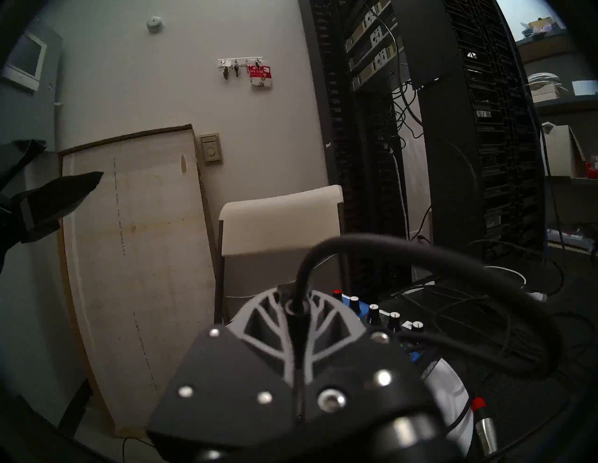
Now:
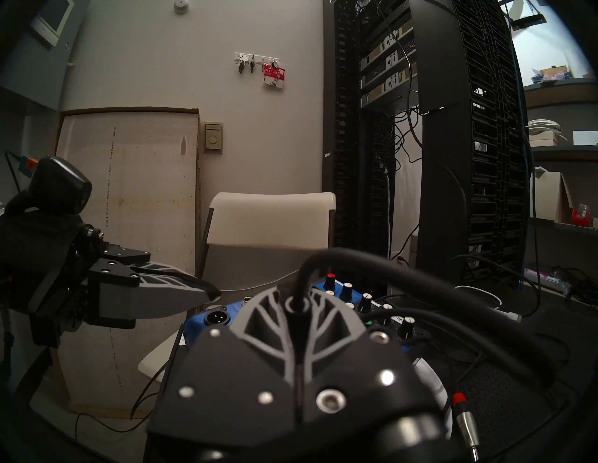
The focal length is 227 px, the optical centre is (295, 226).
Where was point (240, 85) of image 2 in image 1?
[228, 91]
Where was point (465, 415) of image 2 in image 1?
[485, 421]
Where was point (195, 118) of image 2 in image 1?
[190, 134]
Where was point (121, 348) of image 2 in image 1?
[157, 368]
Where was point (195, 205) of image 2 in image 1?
[205, 219]
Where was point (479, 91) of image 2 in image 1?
[472, 55]
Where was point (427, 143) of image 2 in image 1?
[426, 120]
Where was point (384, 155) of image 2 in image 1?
[387, 135]
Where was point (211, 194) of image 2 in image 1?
[219, 206]
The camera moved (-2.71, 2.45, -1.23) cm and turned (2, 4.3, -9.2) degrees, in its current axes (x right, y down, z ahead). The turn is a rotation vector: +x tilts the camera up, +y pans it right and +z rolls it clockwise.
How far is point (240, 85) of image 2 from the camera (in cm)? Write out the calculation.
Match in image 1: (228, 91)
Lens distortion: too large to triangulate
Estimated depth: about 100.9 cm
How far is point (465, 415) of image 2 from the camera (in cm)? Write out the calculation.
Match in image 1: (485, 421)
Lens distortion: too large to triangulate
Estimated depth: about 14.1 cm
